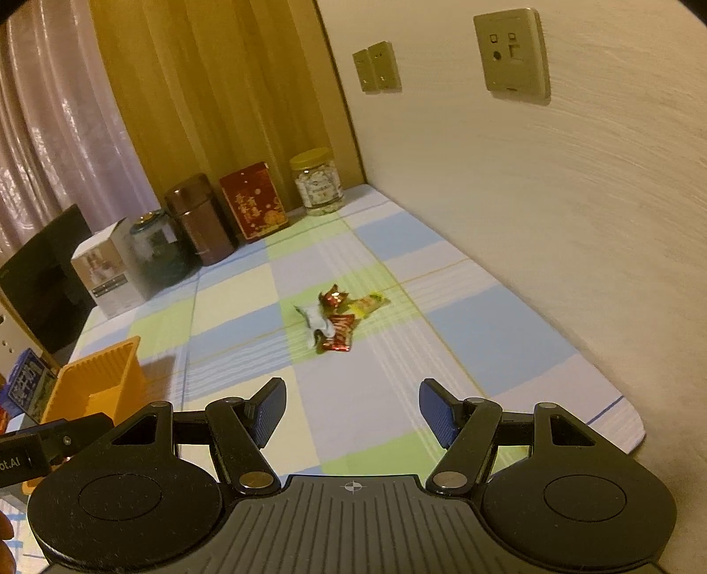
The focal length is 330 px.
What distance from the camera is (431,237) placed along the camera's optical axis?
0.55 metres

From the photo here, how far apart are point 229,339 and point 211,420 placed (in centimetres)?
43.5

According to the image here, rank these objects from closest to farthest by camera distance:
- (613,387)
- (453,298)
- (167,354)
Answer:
(613,387) → (453,298) → (167,354)

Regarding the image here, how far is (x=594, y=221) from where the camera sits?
22.5 cm

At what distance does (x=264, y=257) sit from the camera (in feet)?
2.15

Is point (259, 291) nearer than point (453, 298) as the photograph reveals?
No

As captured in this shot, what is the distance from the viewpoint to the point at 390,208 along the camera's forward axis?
677 millimetres

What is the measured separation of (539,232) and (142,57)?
840mm

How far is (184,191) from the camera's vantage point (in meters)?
0.61

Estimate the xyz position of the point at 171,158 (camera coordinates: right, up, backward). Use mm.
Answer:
(-423, 343, -636)

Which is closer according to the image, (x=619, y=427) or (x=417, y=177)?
(x=619, y=427)

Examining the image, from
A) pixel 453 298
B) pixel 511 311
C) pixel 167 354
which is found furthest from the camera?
pixel 167 354

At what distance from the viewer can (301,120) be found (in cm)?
69.1

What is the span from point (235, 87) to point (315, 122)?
0.21 metres

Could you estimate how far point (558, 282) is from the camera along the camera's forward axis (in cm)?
30.7

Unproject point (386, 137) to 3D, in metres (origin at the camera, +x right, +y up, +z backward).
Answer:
(0.068, 0.328, -0.587)

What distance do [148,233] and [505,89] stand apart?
27.94 inches

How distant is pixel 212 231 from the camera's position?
677mm

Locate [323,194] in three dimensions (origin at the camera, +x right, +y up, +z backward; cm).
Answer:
(-6.3, 24.7, -70.5)

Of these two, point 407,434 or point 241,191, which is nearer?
point 407,434

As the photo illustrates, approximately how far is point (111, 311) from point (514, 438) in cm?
85.0

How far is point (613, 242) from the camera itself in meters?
0.21

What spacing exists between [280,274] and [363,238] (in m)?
0.17
